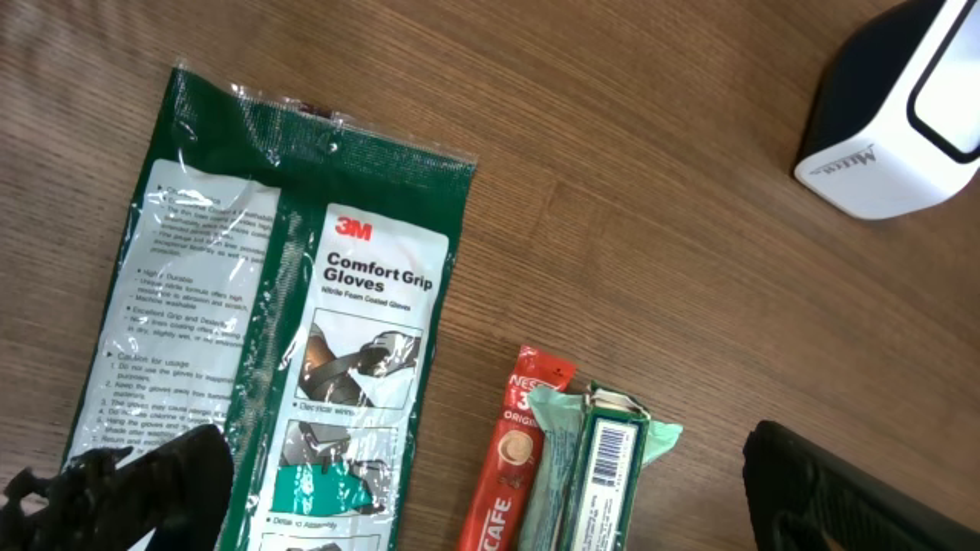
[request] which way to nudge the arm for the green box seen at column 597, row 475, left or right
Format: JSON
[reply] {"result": "right"}
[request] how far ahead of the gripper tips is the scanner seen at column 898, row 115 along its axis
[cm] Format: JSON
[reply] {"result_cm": 22.6}
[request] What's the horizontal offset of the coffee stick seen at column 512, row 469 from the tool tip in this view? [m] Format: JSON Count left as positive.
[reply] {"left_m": -0.011}
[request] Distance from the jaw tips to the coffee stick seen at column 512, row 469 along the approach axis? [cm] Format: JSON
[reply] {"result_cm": 11.2}
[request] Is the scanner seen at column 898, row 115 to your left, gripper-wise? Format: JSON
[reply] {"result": false}
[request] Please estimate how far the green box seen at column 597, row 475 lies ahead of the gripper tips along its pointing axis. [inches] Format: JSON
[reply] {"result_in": 3.0}
